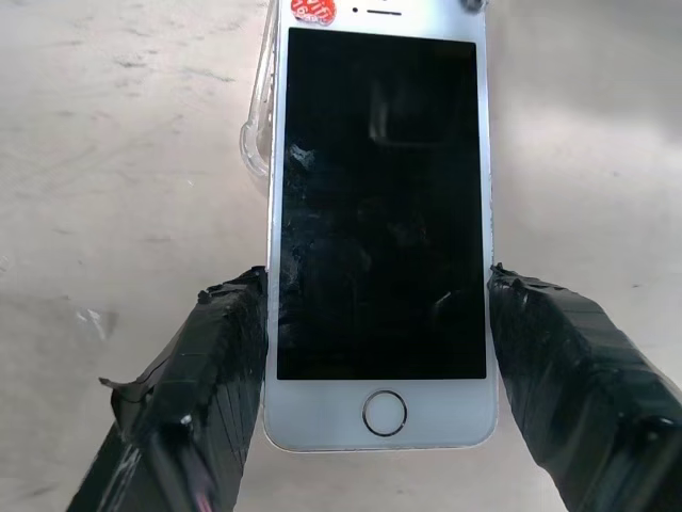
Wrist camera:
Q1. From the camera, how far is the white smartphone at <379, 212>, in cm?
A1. 10.0

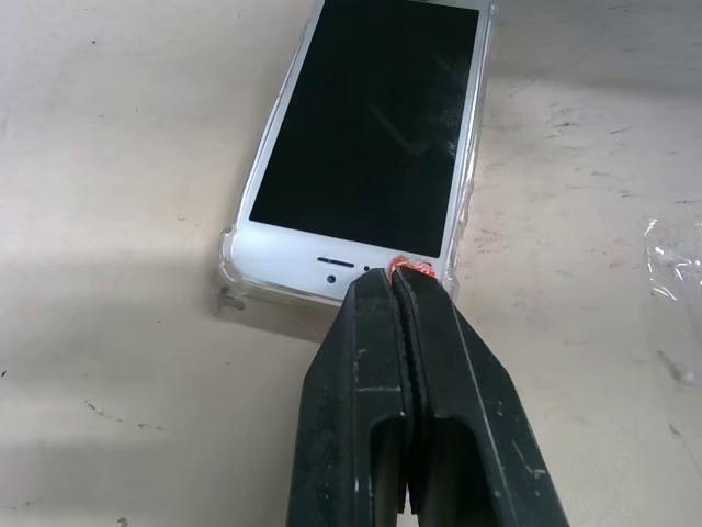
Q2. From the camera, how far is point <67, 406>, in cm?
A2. 9.8

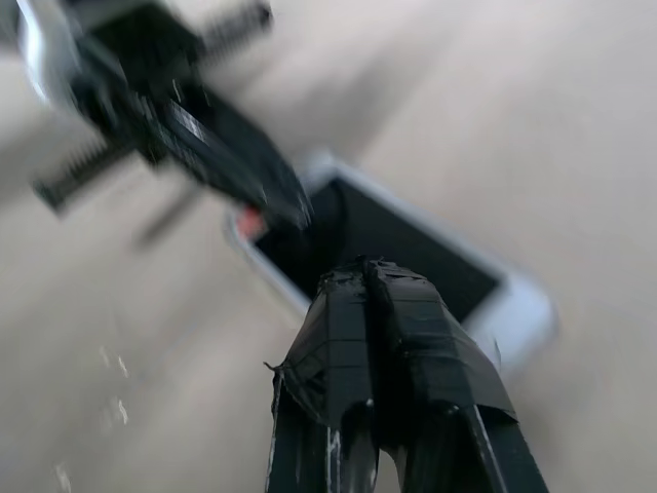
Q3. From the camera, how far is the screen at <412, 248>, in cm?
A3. 14.9

